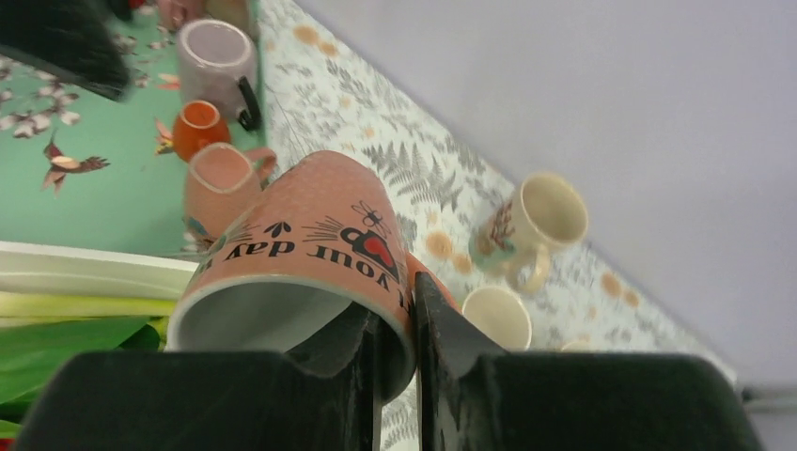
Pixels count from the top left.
Would cropping away the left half of the photo leave the pink mug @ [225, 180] in it? Answer in JSON.
Answer:
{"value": "no"}
Pick the item nearer the photo's left edge: the tan-lined cup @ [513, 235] or the pink mug? Answer in JSON.
Answer:
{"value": "the pink mug"}
